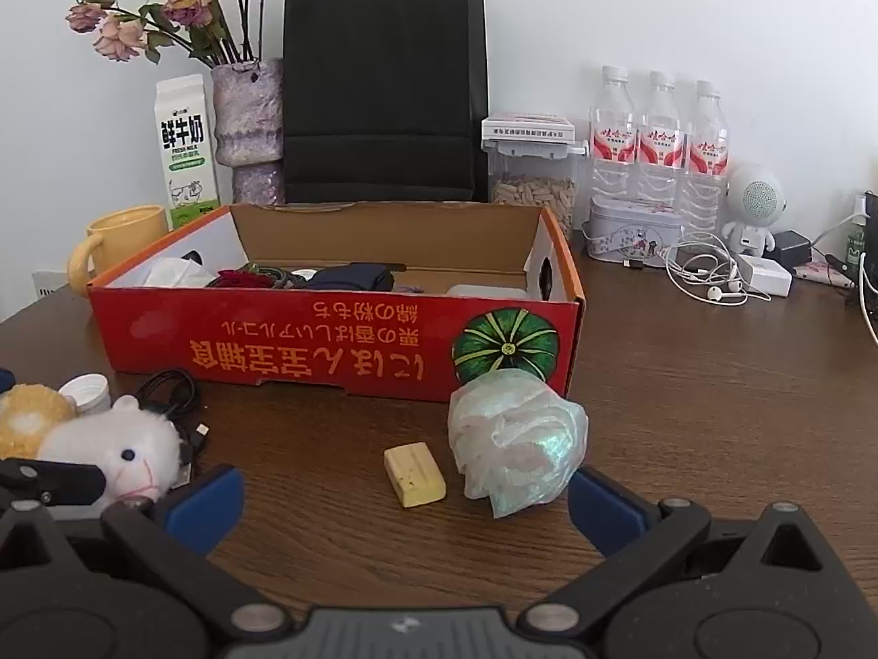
1. Give me the width of the pale plastic bag at (516, 438), please. In centimetres, please.
Looks like 6.0 cm.
2. What is the direct line distance between the pale plastic bag at (516, 438) and the box at (386, 344)? In centimetres, please.
About 11.3 cm, straight-line.
